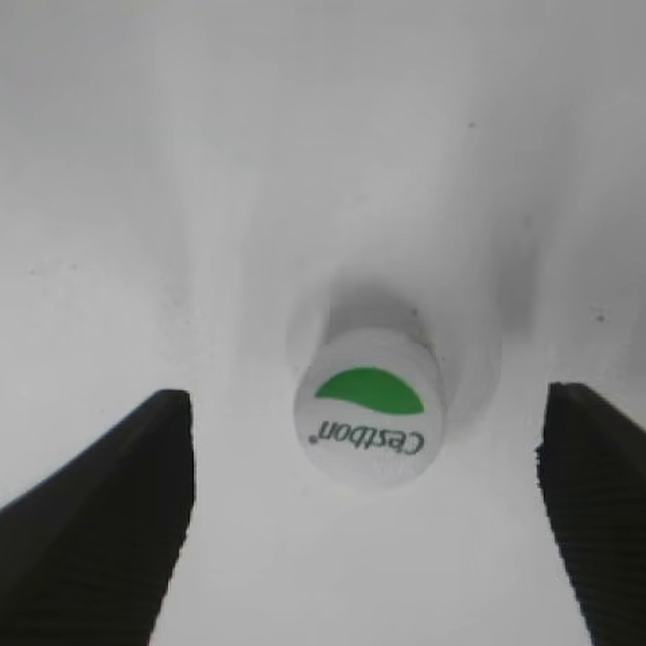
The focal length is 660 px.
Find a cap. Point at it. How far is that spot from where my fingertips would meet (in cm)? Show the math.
Where the fingertips would meet: pixel (369, 436), depth ≈ 12.1 cm
Cap: pixel (372, 408), depth ≈ 12.7 cm
Ahead = object depth − fingertip depth = 12.7 − 12.1 = 0.6 cm
Right of the fingertips ≈ 0.0 cm
Down from the fingertips ≈ -0.4 cm
Straight-line distance = √(ahead² + right² + down²) = √(0.6² + 0.0² + (-0.4)²) = 0.7 cm
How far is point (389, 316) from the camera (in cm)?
13.1
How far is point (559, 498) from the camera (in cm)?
11.2
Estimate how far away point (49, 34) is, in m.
0.121
